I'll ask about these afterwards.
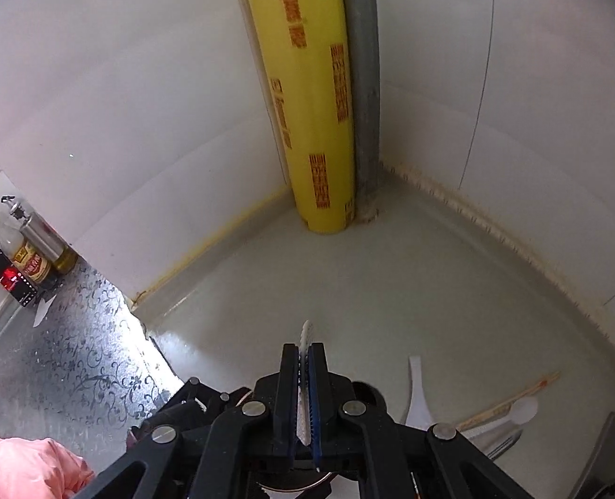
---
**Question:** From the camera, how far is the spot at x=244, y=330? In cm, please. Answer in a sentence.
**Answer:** The depth of the spot at x=244, y=330 is 37.2 centimetres.

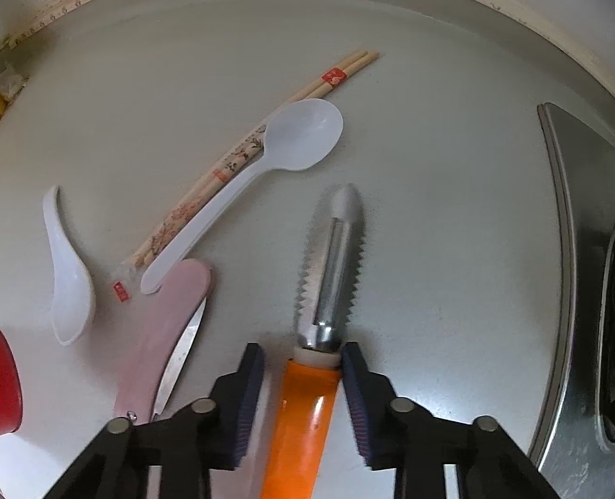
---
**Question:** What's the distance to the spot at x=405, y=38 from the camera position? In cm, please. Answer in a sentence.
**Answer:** The spot at x=405, y=38 has a depth from the camera of 16.4 centimetres.

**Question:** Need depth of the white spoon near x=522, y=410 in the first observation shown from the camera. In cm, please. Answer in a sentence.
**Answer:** From where the picture was taken, the white spoon near x=522, y=410 in the first observation shown is about 24.9 centimetres away.

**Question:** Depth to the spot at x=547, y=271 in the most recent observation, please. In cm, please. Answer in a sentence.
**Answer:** From where the picture was taken, the spot at x=547, y=271 in the most recent observation is about 13.1 centimetres away.

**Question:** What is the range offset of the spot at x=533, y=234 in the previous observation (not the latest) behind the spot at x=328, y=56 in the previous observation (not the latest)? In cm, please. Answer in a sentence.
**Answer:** The spot at x=533, y=234 in the previous observation (not the latest) sits deeper in the scene than the spot at x=328, y=56 in the previous observation (not the latest), by 8.4 centimetres.

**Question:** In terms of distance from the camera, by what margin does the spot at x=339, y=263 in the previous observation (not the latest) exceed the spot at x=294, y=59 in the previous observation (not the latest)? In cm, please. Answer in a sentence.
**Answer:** The spot at x=339, y=263 in the previous observation (not the latest) is more remote from the camera than the spot at x=294, y=59 in the previous observation (not the latest) by 18.4 centimetres.

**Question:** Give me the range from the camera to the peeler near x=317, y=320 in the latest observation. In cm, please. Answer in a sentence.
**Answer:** The peeler near x=317, y=320 in the latest observation sits 11.3 centimetres from the camera.

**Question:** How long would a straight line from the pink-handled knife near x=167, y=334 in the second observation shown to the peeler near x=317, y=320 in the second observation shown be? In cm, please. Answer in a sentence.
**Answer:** As the crow flies, the pink-handled knife near x=167, y=334 in the second observation shown to the peeler near x=317, y=320 in the second observation shown is 6.9 centimetres.

